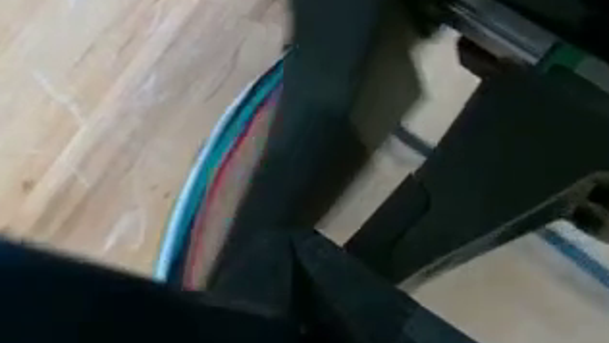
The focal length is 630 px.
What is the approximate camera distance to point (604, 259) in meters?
0.224

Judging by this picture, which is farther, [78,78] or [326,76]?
[78,78]

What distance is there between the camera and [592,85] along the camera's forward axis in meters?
0.127

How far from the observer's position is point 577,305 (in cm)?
21.6

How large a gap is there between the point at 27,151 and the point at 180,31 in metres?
0.078

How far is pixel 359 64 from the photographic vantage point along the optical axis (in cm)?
11.9

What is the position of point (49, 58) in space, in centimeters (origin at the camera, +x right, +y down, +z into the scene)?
(-10.3, -4.6, 23.9)

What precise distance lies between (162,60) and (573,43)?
159 mm

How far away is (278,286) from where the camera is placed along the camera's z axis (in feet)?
0.274

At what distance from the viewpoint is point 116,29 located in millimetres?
248

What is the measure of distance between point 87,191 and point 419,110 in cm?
12.5

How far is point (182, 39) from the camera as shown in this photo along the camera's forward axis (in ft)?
0.816

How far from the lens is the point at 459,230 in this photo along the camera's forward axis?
132 millimetres

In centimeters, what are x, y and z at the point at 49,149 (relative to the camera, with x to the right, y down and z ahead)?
(-9.5, -0.8, 22.1)

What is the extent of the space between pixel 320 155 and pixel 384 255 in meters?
0.030

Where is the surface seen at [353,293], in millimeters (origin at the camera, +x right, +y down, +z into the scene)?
(6, 15, 80)

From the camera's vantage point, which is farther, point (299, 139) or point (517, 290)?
point (517, 290)

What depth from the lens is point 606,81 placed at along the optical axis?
12.6 centimetres

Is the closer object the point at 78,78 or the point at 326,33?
the point at 326,33

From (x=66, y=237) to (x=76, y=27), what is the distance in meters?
0.092
